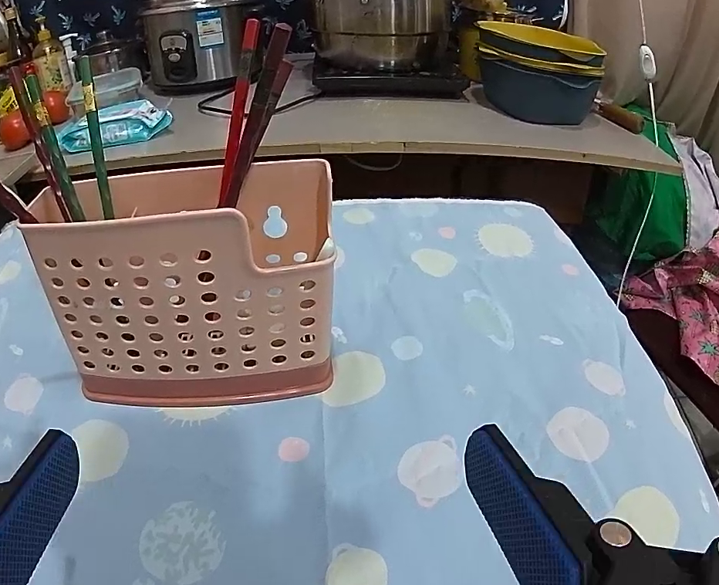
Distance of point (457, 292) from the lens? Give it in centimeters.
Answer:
Roughly 41.5 cm.
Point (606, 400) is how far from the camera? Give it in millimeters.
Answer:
321 mm or so.
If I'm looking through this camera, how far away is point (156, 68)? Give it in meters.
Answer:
About 0.812 m from the camera.
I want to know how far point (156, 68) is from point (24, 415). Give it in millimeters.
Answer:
approx 775 mm
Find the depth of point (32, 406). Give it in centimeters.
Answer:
Point (32, 406) sits about 28.5 cm away.
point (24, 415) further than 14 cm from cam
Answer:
Yes.
